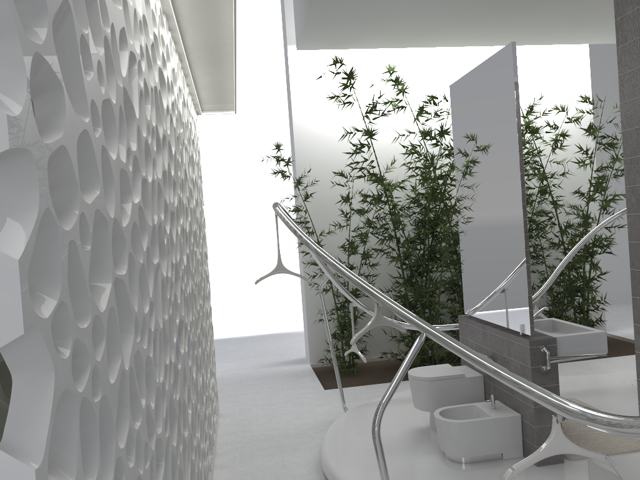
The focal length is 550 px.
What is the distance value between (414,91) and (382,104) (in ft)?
1.62

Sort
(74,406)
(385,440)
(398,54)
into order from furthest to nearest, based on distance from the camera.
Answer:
(398,54)
(385,440)
(74,406)

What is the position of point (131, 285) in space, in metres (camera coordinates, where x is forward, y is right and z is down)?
(1.67, -0.57, 0.14)

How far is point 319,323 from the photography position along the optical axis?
7.64 meters

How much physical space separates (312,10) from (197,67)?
5.67ft

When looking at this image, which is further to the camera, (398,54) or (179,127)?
(398,54)

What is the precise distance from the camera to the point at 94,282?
133 centimetres

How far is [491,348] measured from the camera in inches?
167

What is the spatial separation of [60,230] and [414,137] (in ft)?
21.6

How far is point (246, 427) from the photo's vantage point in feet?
17.4

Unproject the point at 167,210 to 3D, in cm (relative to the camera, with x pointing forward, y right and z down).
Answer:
(262, -72, -14)

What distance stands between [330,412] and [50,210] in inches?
196

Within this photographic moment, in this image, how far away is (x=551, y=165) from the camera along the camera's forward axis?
814cm

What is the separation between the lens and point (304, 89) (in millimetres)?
7590

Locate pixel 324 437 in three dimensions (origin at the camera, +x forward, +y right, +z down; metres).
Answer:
(4.56, 0.03, 1.62)

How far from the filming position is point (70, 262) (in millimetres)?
1086

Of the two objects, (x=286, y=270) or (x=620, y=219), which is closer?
(x=286, y=270)

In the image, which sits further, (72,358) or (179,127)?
(179,127)

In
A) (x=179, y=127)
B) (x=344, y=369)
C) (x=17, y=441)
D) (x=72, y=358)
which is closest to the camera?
(x=17, y=441)

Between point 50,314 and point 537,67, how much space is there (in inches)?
334

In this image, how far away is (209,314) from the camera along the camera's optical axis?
206 inches

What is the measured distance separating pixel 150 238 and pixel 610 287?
1078 cm

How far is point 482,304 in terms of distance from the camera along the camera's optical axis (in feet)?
14.6
